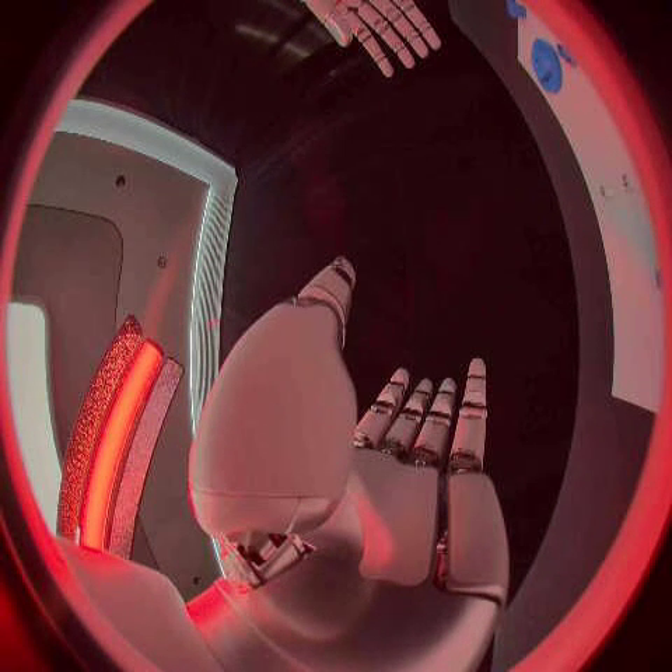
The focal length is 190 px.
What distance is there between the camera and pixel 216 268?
1.26 metres

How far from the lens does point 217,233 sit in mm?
1280

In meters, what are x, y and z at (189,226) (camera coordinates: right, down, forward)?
(-1.209, -0.726, 1.164)

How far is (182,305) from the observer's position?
3.763ft

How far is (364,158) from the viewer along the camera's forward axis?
677mm

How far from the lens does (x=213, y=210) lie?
1269 millimetres

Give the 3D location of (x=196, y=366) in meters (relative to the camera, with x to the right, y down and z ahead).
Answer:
(-1.046, 0.171, 1.170)

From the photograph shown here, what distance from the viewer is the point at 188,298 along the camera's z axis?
1.18 meters

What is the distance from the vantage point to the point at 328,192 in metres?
0.77

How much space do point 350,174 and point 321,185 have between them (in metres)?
0.16

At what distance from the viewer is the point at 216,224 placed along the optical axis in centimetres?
127.7

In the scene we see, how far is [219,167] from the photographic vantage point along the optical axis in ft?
4.21

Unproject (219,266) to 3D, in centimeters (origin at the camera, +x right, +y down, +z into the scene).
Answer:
(-92.4, -43.9, 126.7)
